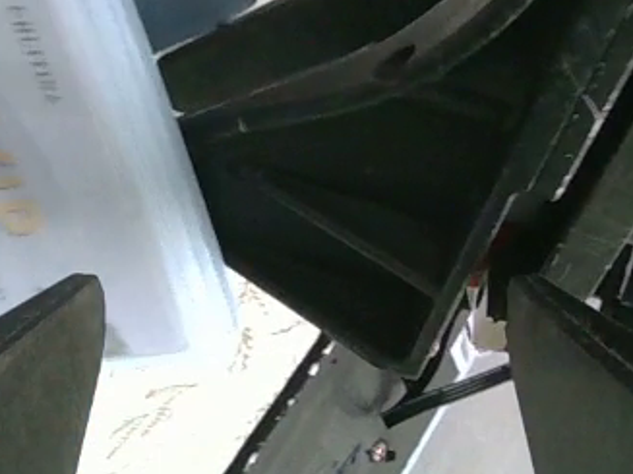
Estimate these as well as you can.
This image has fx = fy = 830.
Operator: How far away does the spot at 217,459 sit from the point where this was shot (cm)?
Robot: roughly 29.5 cm
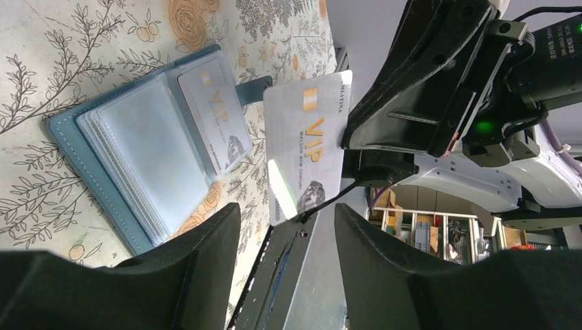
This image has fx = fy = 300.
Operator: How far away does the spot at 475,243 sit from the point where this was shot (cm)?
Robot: roughly 344.0 cm
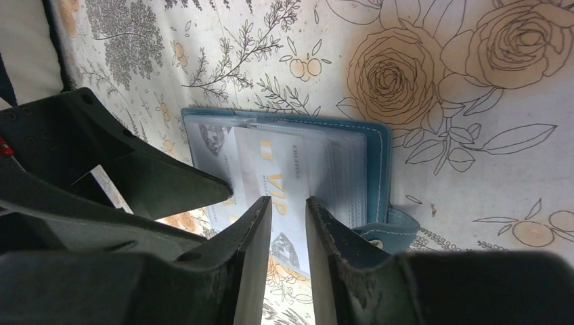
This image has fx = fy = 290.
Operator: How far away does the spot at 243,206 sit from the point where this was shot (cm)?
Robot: roughly 20.1 cm
